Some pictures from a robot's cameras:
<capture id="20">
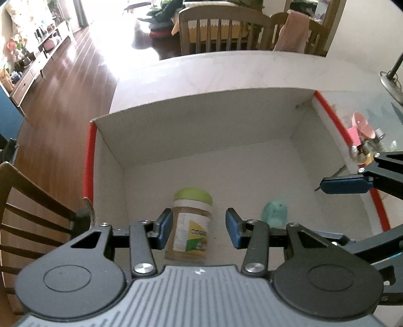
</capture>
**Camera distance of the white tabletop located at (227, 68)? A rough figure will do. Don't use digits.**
three hundred seventy-seven millimetres

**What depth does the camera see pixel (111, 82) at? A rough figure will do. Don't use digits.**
one thousand five hundred forty-six millimetres

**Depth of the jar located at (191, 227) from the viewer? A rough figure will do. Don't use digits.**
one hundred eighty-one millimetres

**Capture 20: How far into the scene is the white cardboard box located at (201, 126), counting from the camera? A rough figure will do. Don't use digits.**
two hundred twenty-one millimetres

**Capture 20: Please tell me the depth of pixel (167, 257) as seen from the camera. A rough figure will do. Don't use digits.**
one hundred seventy-two millimetres

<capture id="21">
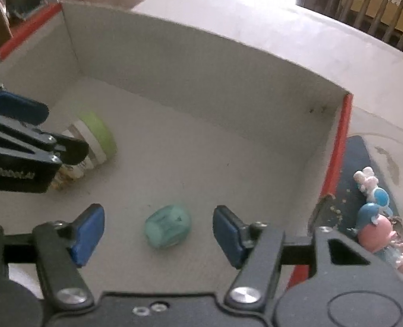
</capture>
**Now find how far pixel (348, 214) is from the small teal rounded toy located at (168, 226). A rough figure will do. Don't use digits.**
one hundred seventy-eight millimetres

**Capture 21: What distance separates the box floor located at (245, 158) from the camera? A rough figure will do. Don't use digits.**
two hundred eighty-eight millimetres

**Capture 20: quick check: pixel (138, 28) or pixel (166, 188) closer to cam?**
pixel (166, 188)

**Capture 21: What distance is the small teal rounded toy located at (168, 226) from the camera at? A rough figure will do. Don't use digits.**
two hundred twenty-seven millimetres

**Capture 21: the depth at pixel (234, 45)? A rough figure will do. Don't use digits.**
two hundred twenty-seven millimetres

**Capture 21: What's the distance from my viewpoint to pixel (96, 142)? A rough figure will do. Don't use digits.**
two hundred forty-nine millimetres

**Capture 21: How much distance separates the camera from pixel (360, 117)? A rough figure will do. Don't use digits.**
three hundred twenty-five millimetres

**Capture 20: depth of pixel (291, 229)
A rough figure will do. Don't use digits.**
eighty-four millimetres

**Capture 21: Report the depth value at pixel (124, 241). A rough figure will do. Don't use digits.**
two hundred forty-two millimetres

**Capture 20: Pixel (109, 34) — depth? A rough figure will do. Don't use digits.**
two thousand one hundred seventy-three millimetres

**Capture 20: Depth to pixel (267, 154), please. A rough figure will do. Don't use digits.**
two hundred sixty-nine millimetres

